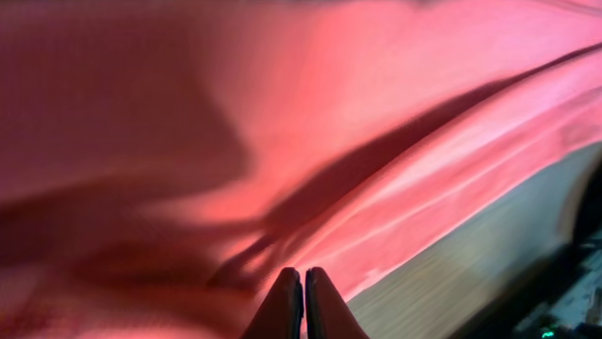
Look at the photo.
How far is the red cloth at (181, 108) from where the picture was taken, in inches? Reply in plain English.
Answer: Along the camera's viewing axis, the red cloth at (181, 108) is 4.2 in out.
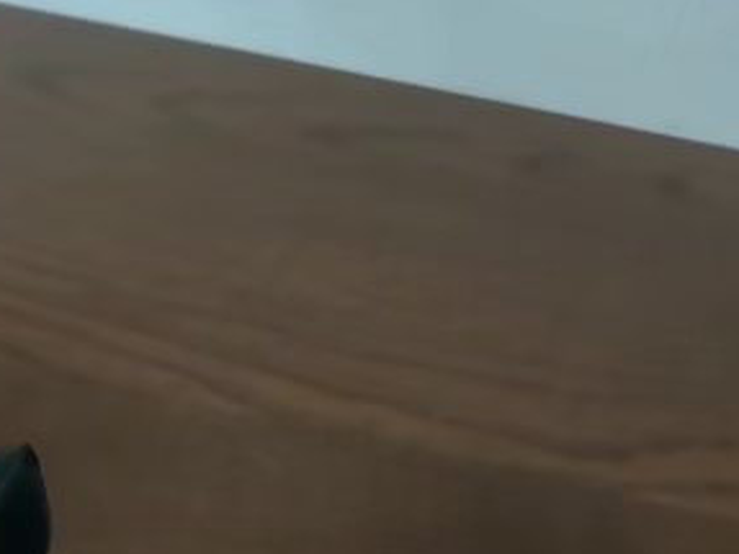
How far is the surface at (554, 145) from where the picture was taken, in inches? Reply in plain English.
Answer: Along the camera's viewing axis, the surface at (554, 145) is 21.6 in out.
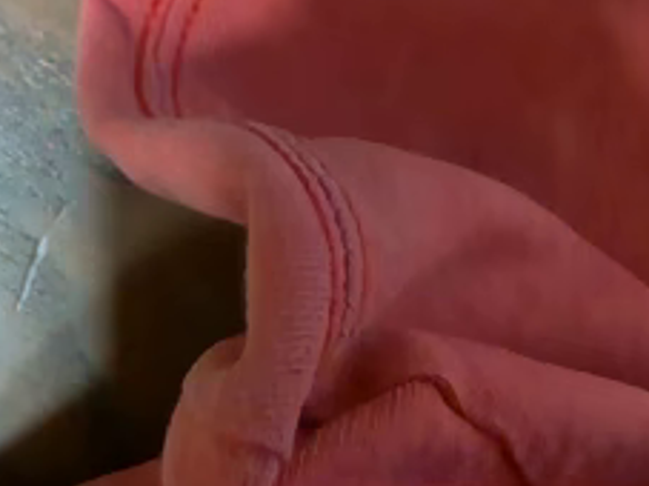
How far is the surface at (150, 44) from where the picture was taken, in inches? Reply in plain English.
Answer: Along the camera's viewing axis, the surface at (150, 44) is 5.9 in out.
